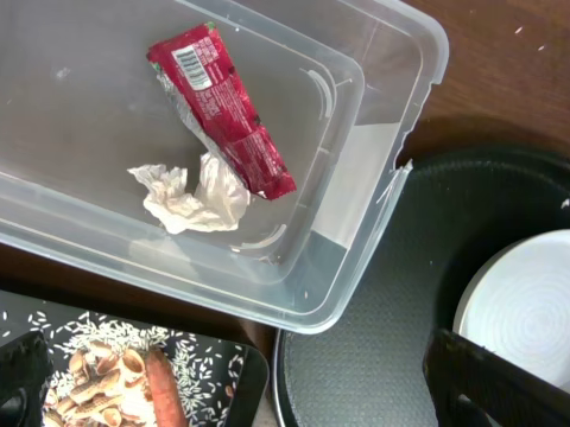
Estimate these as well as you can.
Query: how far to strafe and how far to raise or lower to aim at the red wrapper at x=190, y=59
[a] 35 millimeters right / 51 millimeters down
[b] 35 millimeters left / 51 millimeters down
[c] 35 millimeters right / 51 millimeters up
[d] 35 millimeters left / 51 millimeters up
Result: d
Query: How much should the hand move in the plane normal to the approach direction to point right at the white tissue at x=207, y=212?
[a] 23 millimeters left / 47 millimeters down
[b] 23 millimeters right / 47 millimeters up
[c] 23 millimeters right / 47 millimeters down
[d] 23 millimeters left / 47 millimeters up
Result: a
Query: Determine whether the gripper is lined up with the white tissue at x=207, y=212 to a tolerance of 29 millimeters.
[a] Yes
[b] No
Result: b
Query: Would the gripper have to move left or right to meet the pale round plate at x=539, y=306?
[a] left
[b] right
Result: b
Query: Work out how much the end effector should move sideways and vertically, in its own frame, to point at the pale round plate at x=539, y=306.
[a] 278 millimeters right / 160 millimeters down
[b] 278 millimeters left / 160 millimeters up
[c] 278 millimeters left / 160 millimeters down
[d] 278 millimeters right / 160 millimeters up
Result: a
